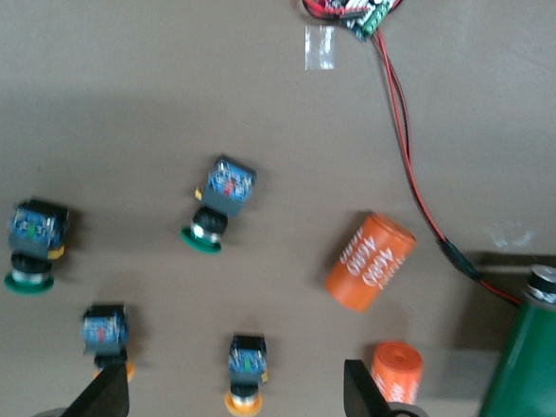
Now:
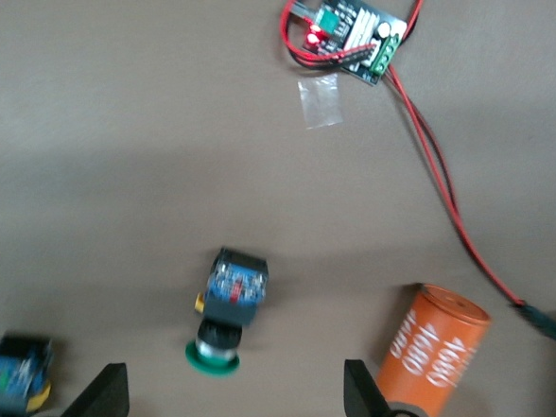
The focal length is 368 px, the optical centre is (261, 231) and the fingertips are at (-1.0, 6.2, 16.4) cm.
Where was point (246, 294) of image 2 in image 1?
[236, 190]
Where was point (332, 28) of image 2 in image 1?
out of view
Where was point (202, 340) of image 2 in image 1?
[196, 223]
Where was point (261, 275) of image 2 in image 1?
[250, 178]
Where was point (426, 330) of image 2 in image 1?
[368, 241]
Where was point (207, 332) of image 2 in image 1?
[201, 217]
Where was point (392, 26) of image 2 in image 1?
out of view
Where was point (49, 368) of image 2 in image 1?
[65, 233]
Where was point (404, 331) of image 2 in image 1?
[352, 243]
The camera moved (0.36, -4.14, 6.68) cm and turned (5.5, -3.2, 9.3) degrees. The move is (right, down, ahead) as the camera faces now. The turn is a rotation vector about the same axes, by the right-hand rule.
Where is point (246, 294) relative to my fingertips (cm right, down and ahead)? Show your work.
In image 1: (236, 190)
Lens distortion: small
Corrected for the turn = (236, 190) rotated by (-5.5, 3.2, -9.3) degrees = (253, 228)
Shift in y = 228 - 294 = -66 px
Pixels from centre = 228 - 231 = -3 px
Depth = (focal length * move down - pixels from centre * move ahead) / shift = (368 * (-4.14) - (-3) * 6.68) / (-66) = (-1523.52 - (-20.04)) / (-66) = -1503.48 / (-66) = 22.8 cm
Right of the camera = (x - centre x) * depth / focal length = (246 - 261) * 22.8 / 368 = -0.9 cm
Down from the camera = (y - centre y) * depth / focal length = (294 - 231) * 22.8 / 368 = 3.9 cm
Offset = (right, down, depth) - fingertips = (-0.9, 3.9, 22.8) - (-1.0, 6.2, 16.4) = (0.1, -2.3, 6.4) cm
Would the fingertips close on that exact spot? no
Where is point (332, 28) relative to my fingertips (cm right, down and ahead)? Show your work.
In image 1: out of view, so can't triangulate
Depth by eye: about 20.4 cm
Right of the camera = (x - centre x) * depth / focal length = (332 - 261) * 20.4 / 368 = 3.9 cm
Down from the camera = (y - centre y) * depth / focal length = (28 - 231) * 20.4 / 368 = -11.3 cm
Offset = (right, down, depth) - fingertips = (3.9, -11.3, 20.4) - (-1.0, 6.2, 16.4) = (4.9, -17.5, 4.0) cm
Would the fingertips close on that exact spot? no
